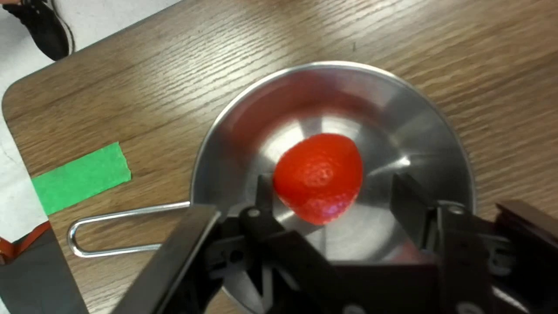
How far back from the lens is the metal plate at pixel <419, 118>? Its depth is about 15.9 centimetres.
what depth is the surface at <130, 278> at That's 19.8 centimetres.
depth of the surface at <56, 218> Close to 20.0 centimetres.
